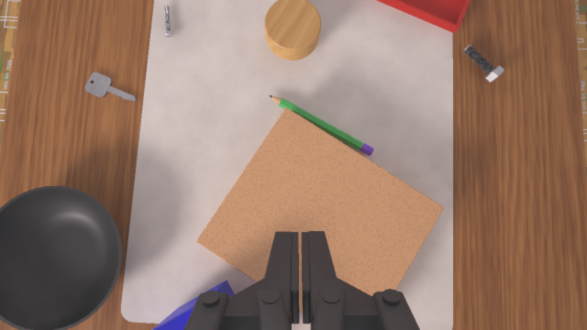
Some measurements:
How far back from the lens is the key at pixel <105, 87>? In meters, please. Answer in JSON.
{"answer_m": 0.438}
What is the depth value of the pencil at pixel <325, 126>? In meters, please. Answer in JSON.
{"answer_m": 0.431}
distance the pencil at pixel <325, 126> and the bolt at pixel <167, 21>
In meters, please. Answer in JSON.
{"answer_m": 0.217}
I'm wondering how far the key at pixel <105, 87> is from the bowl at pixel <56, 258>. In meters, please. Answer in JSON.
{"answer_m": 0.193}
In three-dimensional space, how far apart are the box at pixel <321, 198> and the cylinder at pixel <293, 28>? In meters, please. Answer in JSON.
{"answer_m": 0.187}
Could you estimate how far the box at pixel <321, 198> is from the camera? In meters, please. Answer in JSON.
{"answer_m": 0.388}
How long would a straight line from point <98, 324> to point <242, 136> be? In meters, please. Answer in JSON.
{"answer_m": 0.250}
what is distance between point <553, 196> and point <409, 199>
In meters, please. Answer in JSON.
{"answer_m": 0.181}
